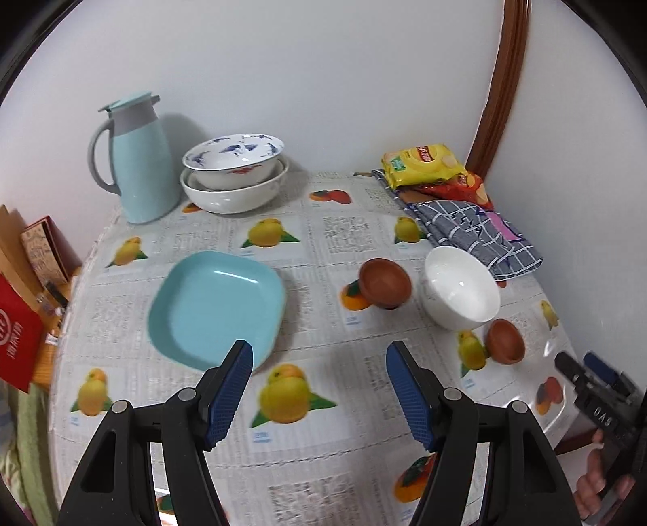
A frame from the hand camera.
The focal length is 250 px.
Q1. More than 70 cm between the camera and the spot at column 269, row 101? Reply YES or NO.
A1. NO

Q2. Please identify which of the spot at column 391, row 254 and the spot at column 292, row 475 is nearest the camera.
A2. spot at column 292, row 475

Q3. Quick one: how much further out is the spot at column 465, row 99 than the spot at column 466, row 347 (cm)?
A3. 17

Q4. Would you say the spot at column 261, row 156 sits under 30 cm away from the camera? Reply YES or NO.
A4. NO

Q5. how far the spot at column 391, row 254 from the spot at column 261, row 156
In cm, please.
A5. 31

Q6. Tell me the distance between the spot at column 292, row 475 and the spot at column 269, row 101. In cm, please.
A6. 59

